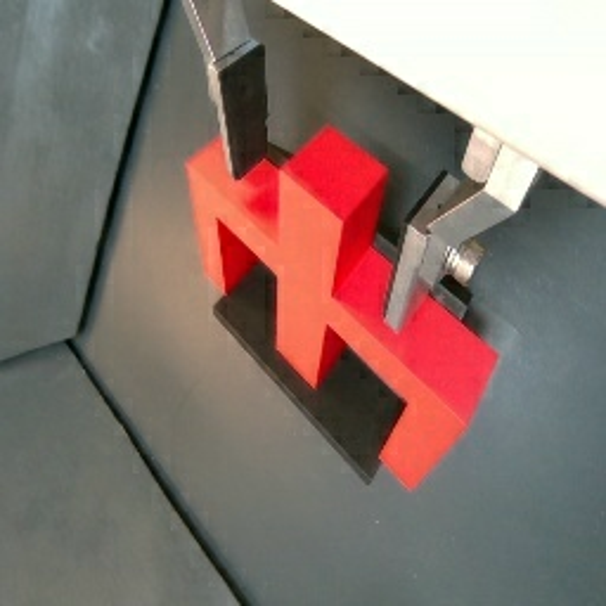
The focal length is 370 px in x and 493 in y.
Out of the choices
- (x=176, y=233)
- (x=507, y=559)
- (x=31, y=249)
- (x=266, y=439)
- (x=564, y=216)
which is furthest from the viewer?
(x=31, y=249)

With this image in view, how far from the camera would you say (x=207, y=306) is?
28.1 centimetres

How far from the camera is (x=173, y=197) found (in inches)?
11.39

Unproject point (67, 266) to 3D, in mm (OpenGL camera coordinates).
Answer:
(-203, 24, -324)

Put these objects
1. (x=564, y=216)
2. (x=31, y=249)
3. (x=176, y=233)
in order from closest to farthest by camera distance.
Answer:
(x=564, y=216), (x=176, y=233), (x=31, y=249)

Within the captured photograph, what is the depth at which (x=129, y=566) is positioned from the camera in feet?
0.933

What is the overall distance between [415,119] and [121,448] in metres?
0.302

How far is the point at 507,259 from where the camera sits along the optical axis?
0.186 metres

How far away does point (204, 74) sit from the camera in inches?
10.49

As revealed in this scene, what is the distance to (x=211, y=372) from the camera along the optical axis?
283 mm

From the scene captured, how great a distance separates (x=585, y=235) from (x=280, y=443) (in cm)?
19.7

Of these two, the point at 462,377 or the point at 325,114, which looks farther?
the point at 325,114

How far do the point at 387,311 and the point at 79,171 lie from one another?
0.904 ft

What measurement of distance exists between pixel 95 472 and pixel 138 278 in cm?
13.0

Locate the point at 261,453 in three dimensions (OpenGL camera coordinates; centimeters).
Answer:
(-2.5, -8.2, -26.7)

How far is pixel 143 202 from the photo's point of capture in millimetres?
306

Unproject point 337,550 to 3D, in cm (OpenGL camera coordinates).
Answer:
(2.7, -12.3, -24.3)

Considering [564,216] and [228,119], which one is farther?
[564,216]

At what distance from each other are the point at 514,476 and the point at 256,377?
0.533ft

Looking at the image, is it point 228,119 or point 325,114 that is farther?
point 325,114

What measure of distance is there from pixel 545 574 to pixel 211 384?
0.732ft

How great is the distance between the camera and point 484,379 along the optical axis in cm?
14.2

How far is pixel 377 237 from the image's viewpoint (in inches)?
6.65
